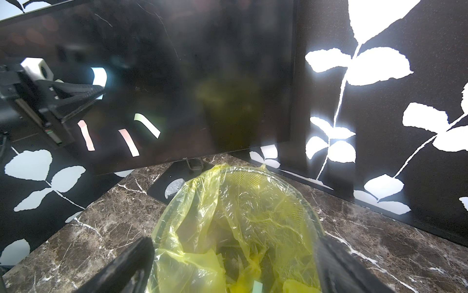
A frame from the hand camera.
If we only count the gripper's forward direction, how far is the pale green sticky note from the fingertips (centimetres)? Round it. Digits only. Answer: 14
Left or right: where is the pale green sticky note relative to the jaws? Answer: right
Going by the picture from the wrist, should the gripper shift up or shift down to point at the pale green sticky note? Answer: down
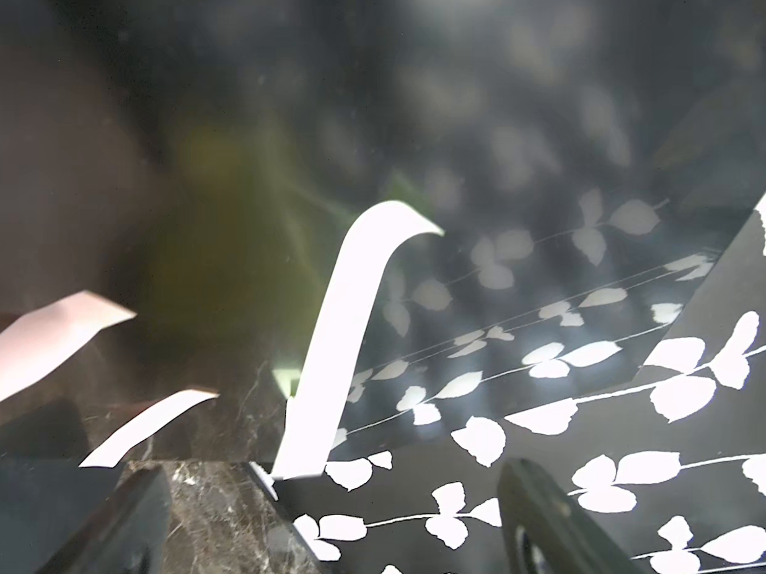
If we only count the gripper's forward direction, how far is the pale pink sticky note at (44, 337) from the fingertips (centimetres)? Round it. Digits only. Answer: 4
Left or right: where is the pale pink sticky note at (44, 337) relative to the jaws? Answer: left
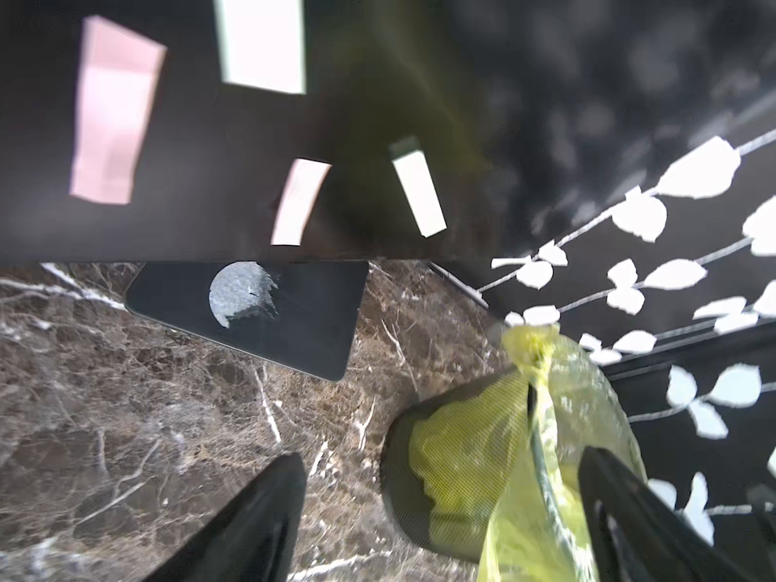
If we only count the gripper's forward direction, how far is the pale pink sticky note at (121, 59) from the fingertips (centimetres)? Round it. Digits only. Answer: 9
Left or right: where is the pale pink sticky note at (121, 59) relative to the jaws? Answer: left
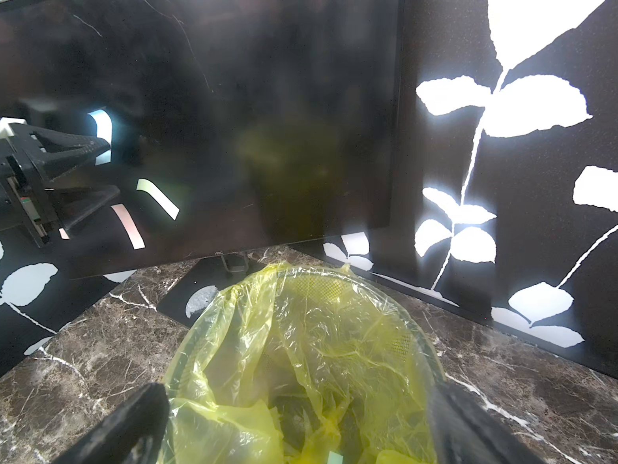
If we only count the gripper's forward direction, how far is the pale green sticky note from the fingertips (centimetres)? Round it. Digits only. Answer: 14
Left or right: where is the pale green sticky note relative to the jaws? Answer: right
